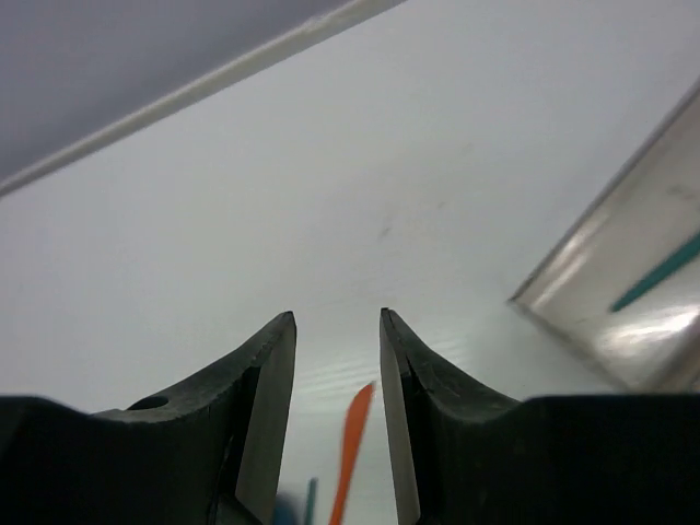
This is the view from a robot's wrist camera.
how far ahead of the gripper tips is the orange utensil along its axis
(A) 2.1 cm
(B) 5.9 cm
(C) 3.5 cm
(C) 3.5 cm
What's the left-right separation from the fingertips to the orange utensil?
Right by 1.0 cm.
